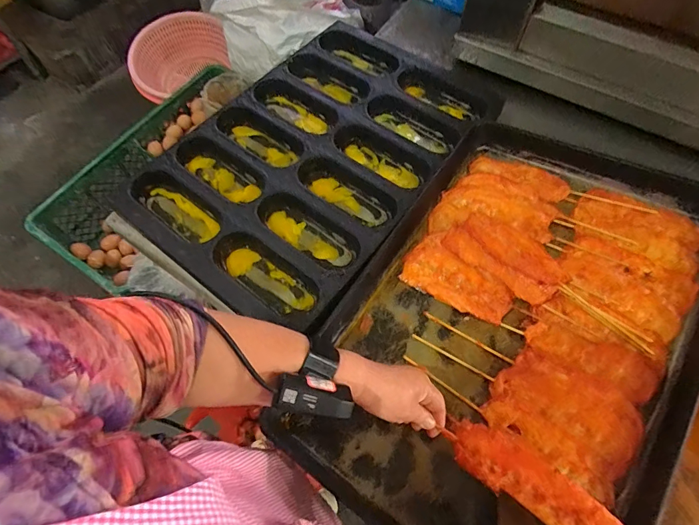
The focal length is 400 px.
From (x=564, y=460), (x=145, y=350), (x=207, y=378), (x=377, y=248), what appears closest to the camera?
(x=145, y=350)

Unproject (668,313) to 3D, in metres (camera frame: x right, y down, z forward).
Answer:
(0.409, 0.066, 0.517)

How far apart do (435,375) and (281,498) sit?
9.49 inches

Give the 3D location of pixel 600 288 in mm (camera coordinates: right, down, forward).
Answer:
(341, 36, 547)

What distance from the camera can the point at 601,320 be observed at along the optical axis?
1.716 ft

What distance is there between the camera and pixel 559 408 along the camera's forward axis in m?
0.480

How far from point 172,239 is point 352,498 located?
44.6 cm

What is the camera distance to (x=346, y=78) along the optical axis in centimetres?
80.4

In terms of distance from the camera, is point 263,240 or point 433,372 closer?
point 433,372

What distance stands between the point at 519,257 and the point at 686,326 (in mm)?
213

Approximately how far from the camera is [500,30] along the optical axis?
805 millimetres

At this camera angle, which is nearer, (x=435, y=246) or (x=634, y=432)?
(x=634, y=432)

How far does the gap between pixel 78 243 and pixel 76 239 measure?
0.064 ft

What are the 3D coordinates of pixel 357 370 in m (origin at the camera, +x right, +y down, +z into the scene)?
(0.008, 0.113, 0.417)

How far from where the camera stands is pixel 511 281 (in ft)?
1.825

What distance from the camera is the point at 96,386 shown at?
22.7 cm

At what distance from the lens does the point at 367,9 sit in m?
1.164

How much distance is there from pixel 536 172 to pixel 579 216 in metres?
0.103

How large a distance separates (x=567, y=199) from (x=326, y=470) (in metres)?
0.533

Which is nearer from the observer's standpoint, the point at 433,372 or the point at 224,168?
the point at 433,372

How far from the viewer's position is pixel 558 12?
0.761 metres

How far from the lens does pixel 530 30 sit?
791 millimetres

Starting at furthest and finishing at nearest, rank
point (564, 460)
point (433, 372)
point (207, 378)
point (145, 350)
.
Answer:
point (433, 372), point (564, 460), point (207, 378), point (145, 350)
